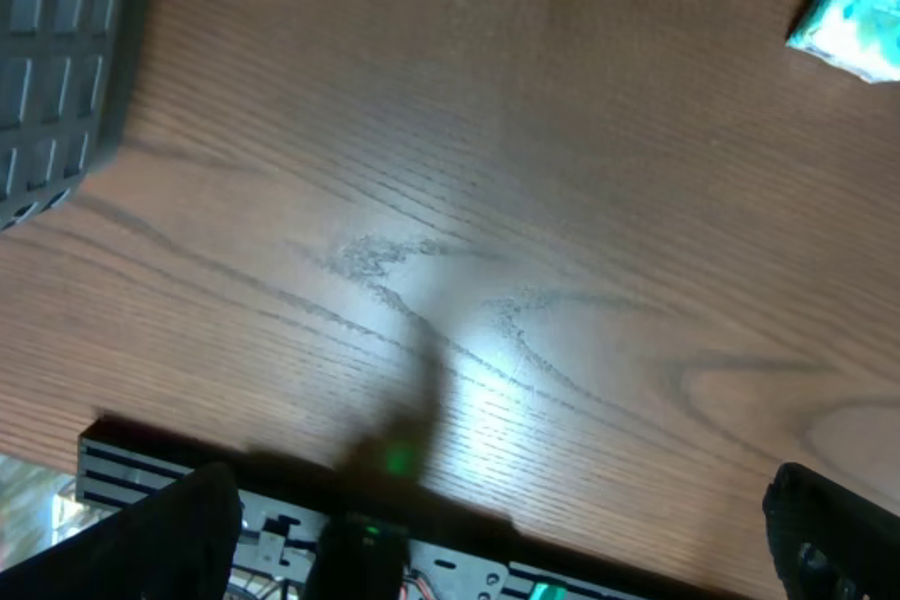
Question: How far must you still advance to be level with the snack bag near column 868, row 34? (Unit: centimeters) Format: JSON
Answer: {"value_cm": 20.2}

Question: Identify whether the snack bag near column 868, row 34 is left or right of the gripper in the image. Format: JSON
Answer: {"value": "right"}

